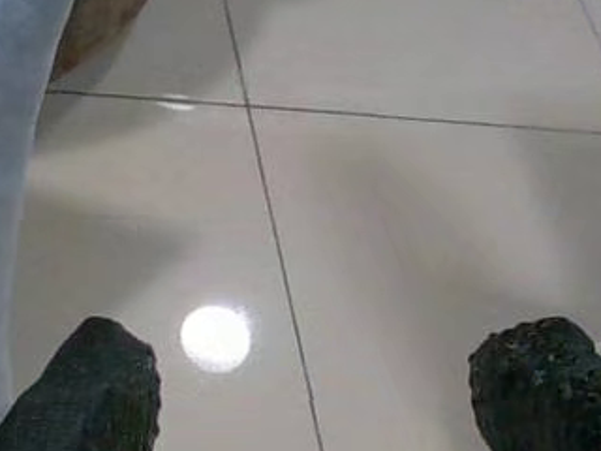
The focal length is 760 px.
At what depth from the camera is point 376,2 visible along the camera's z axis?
3.309ft

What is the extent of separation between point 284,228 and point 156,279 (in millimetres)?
154

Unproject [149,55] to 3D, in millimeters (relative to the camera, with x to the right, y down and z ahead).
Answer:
(-165, -183, 846)

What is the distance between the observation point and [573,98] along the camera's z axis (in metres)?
1.050

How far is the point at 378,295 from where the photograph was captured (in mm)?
790

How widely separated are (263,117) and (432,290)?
0.865ft

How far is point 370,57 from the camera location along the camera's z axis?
3.135ft

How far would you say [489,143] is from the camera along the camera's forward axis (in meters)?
0.952

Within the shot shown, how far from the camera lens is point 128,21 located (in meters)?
0.786

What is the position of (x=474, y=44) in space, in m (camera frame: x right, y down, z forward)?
(0.225, -0.233, 1.036)

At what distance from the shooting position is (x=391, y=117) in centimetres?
91.8

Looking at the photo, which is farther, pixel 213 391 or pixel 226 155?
pixel 226 155

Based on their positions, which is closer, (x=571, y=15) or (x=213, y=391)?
(x=213, y=391)

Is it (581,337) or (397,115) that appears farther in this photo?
(397,115)

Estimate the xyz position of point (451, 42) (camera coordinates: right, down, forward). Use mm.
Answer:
(193, -232, 1020)

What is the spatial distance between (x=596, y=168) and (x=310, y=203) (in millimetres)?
404

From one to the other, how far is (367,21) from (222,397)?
1.763 feet

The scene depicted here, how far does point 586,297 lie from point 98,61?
60.1 cm

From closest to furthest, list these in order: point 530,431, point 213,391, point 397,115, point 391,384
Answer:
point 530,431 < point 213,391 < point 391,384 < point 397,115

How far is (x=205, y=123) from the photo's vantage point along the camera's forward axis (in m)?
0.827

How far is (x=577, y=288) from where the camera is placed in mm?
884

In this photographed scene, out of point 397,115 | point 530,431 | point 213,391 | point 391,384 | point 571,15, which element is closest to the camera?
point 530,431

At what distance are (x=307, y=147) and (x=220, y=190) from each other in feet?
0.399
